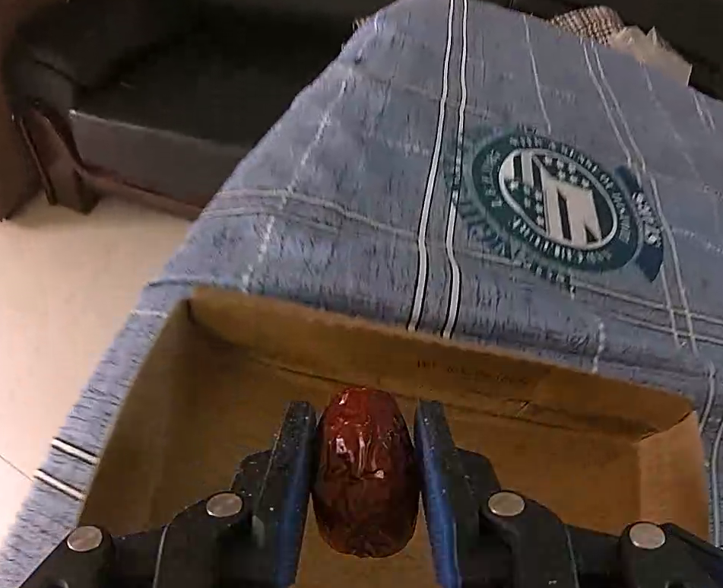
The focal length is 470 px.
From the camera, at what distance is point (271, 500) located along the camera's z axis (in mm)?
80

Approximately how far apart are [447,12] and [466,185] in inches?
10.30

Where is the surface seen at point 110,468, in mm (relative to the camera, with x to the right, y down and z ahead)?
(-74, 51, 117)

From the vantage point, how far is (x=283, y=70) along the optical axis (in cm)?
99.3

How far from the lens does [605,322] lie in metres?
0.197

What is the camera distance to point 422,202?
0.250 metres

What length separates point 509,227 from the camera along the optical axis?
250 millimetres

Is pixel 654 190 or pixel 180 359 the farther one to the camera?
pixel 654 190

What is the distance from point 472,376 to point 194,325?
0.100m

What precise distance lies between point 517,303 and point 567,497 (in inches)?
3.37

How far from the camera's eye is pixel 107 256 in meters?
1.118

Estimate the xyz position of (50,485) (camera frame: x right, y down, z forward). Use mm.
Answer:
(-120, 74, 140)

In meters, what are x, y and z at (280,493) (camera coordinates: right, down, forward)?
(-0.015, 0.038, 0.083)

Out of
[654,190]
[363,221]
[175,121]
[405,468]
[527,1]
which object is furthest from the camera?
[527,1]

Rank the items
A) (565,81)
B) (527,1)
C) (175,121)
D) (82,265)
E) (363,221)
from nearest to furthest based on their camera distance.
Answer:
1. (363,221)
2. (565,81)
3. (175,121)
4. (527,1)
5. (82,265)

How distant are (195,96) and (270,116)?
192mm

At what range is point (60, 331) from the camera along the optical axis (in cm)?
98.3

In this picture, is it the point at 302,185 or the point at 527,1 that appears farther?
the point at 527,1

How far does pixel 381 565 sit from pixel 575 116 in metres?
0.353

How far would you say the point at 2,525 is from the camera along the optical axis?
0.698 metres

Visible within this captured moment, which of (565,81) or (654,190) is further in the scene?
(565,81)

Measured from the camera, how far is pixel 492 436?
0.554ft

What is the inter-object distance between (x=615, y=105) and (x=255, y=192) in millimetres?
346
